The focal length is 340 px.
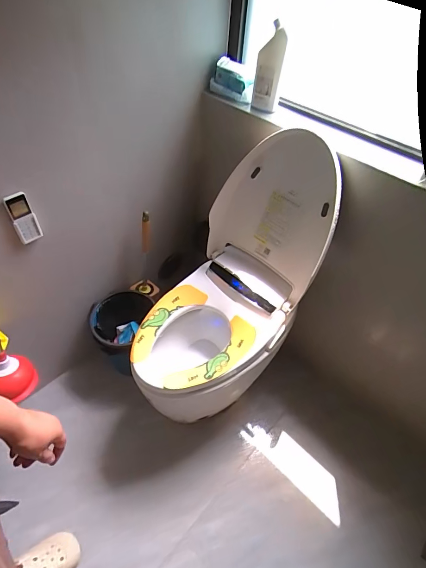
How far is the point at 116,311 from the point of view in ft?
4.381

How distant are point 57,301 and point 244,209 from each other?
741mm

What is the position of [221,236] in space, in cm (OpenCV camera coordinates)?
(2.8, -16.7, 119.0)

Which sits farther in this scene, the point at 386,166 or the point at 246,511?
the point at 246,511

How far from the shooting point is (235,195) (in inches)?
43.72

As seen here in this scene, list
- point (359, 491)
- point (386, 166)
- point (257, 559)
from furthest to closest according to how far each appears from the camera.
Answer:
point (359, 491) > point (257, 559) > point (386, 166)

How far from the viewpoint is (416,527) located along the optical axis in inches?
45.43

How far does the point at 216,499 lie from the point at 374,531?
0.560 metres

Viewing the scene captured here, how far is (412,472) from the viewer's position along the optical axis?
1.225m

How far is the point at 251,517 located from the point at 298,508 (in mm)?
169

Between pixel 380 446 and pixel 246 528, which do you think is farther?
pixel 380 446

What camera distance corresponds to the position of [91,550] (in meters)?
1.066

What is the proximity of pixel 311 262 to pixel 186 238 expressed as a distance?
28.14 inches

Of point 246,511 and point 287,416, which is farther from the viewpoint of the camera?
point 287,416

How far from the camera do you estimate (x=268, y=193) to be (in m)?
1.062

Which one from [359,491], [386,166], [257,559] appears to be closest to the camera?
[386,166]

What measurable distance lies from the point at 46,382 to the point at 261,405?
86.5 centimetres

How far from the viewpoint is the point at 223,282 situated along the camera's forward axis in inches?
46.06

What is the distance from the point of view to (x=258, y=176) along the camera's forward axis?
104.6 centimetres

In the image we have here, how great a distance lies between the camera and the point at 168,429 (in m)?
1.311

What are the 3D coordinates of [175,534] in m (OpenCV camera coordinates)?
(-0.123, 0.813, 1.099)

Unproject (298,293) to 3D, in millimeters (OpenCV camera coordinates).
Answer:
(274, 32, 1079)

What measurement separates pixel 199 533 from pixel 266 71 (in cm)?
143.5
